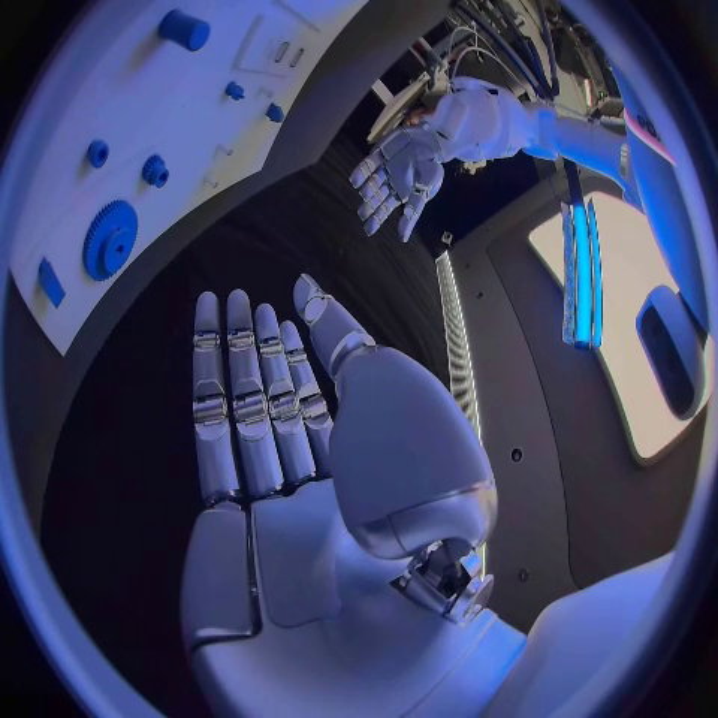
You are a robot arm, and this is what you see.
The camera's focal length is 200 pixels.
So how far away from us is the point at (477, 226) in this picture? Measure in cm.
237.3
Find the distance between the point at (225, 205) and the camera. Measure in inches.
11.3
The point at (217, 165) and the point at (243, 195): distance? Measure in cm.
15.7
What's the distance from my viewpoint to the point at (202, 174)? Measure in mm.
170
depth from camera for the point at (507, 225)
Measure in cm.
197.0
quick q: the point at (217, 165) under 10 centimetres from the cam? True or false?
false
